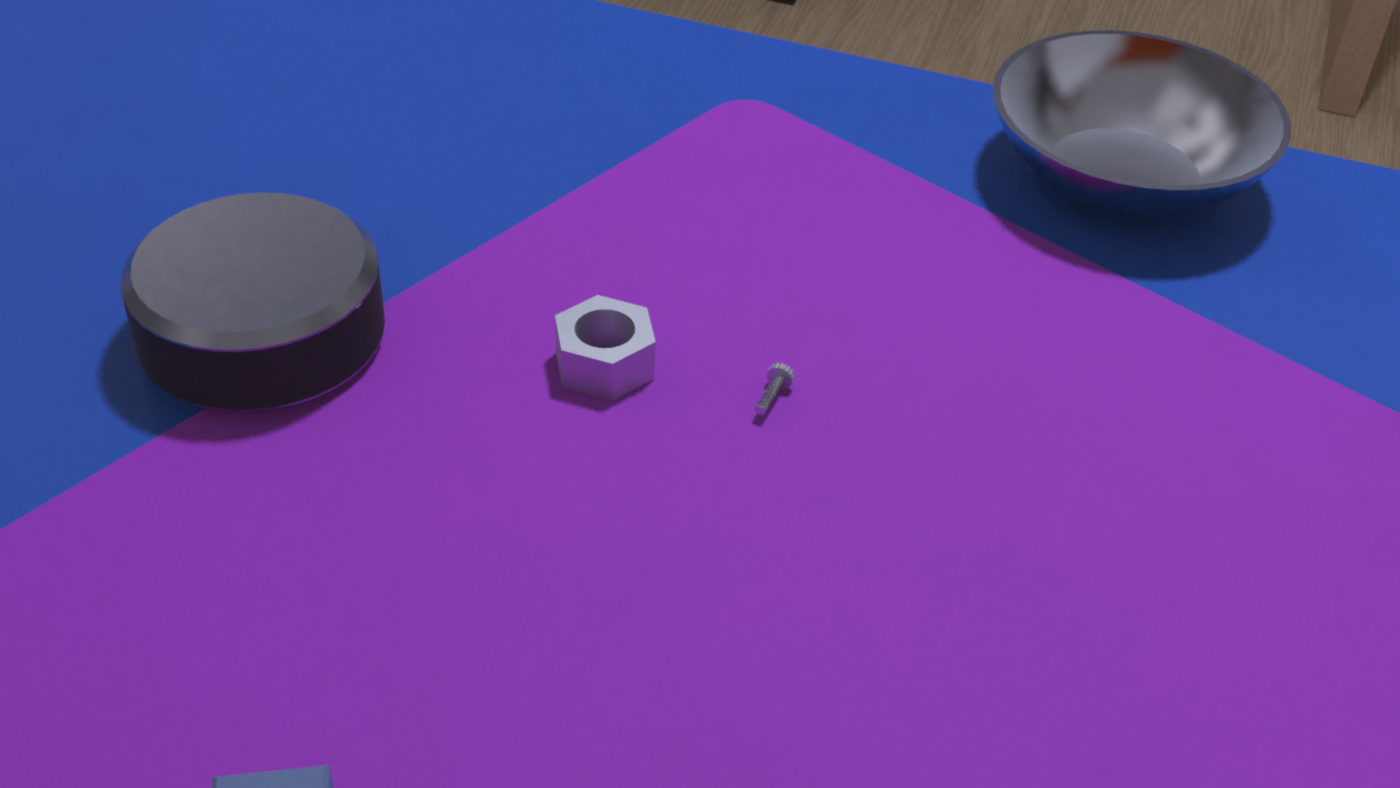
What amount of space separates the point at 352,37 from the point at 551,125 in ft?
0.373

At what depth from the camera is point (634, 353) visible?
558 millimetres

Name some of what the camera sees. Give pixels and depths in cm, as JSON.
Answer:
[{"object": "nut", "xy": [605, 363], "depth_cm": 55.4}, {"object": "can", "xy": [254, 301], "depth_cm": 54.1}]

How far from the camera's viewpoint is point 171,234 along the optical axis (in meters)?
0.566

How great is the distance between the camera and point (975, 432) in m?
0.560

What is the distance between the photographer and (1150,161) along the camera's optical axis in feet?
2.231

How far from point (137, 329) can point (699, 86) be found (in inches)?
10.92

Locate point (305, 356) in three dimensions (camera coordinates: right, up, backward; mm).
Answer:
(-129, 12, -540)

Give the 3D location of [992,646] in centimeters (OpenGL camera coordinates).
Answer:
(8.7, -7.5, -49.1)

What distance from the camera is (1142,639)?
1.623ft

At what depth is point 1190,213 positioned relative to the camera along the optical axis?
0.635 meters

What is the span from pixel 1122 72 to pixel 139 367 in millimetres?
413

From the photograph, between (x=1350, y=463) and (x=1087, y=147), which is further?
(x=1087, y=147)

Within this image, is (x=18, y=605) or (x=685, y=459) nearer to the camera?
(x=18, y=605)

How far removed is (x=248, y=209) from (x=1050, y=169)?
0.972 ft

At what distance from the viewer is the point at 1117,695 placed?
47.9cm

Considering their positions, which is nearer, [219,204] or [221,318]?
[221,318]

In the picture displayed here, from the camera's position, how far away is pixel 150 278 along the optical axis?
0.548 meters
